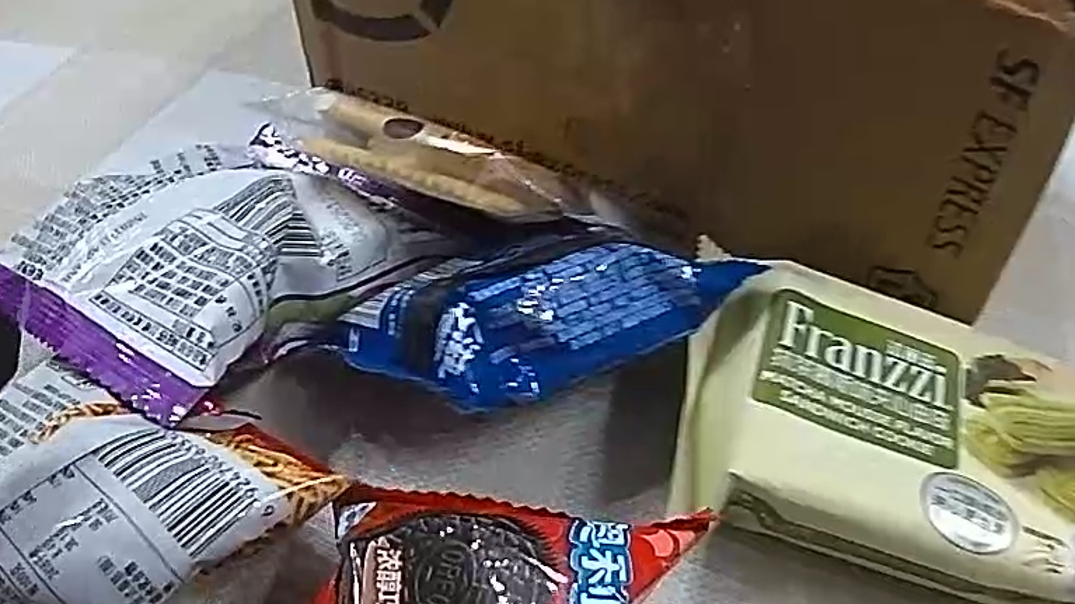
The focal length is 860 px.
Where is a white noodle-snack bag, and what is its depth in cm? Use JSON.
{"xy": [32, 599], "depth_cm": 13.6}
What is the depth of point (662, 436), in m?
0.203
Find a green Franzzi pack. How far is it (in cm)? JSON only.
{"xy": [850, 422], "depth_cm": 16.5}
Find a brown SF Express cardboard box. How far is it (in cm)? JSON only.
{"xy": [795, 93], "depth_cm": 17.7}
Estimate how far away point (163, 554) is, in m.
0.141
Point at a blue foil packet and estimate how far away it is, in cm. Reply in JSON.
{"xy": [506, 327], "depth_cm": 17.3}
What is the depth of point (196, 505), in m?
0.147
